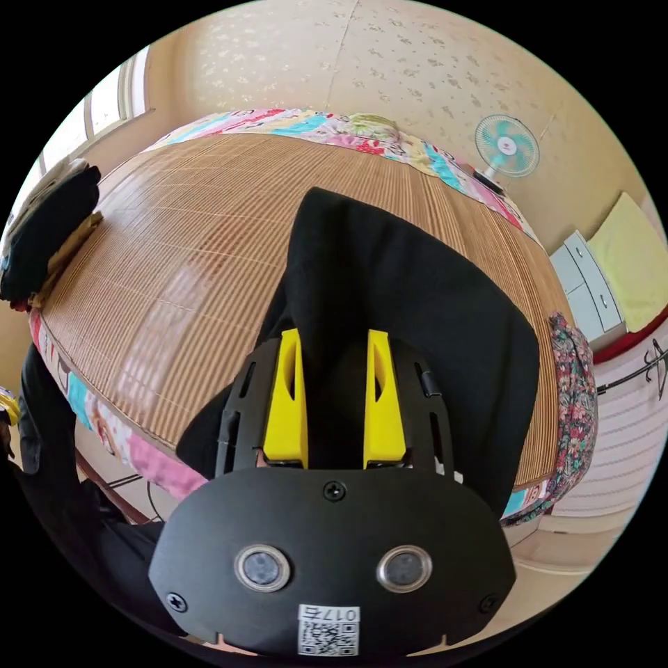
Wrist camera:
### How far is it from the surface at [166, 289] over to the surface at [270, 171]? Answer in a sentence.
I'd say 348 millimetres.

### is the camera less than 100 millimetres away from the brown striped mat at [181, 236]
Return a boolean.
False

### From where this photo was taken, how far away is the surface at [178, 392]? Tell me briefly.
Roughly 150 millimetres from the viewpoint.

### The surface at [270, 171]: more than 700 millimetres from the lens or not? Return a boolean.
False

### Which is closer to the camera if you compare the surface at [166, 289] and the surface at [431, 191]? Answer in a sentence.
The surface at [166, 289] is closer.

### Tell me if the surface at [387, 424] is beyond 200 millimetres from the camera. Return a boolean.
False

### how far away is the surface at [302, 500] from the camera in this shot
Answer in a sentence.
I'd estimate 41 millimetres.

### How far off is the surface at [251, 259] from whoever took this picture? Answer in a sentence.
It's 223 millimetres away.

